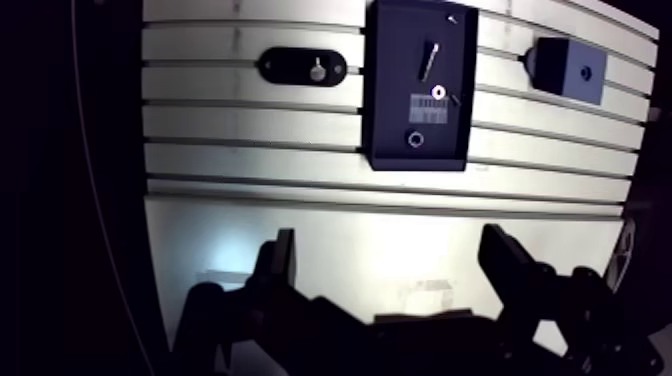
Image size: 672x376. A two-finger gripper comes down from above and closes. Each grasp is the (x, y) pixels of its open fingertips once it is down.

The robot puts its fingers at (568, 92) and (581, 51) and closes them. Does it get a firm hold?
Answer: No

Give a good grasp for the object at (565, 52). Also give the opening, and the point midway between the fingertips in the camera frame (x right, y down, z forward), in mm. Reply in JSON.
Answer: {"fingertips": [[561, 101], [570, 36]], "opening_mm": 90, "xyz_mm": [324, -162, 412]}

